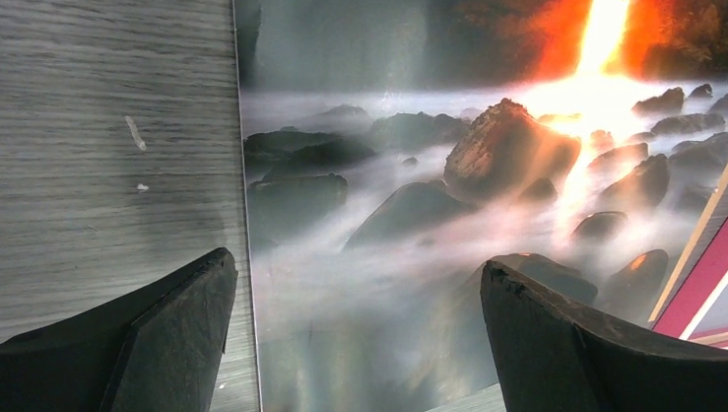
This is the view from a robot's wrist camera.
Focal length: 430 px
Subtracting the depth of the spot at (134, 241) from that of the spot at (339, 314) gives 5.2cm.
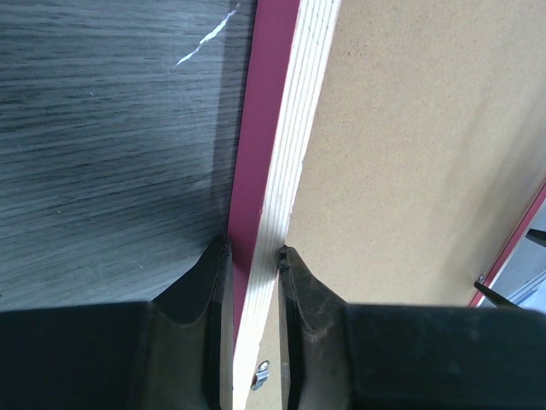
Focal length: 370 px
Subtracting the depth of the spot at (45, 155) from that of the spot at (276, 325) gives 10.6cm.
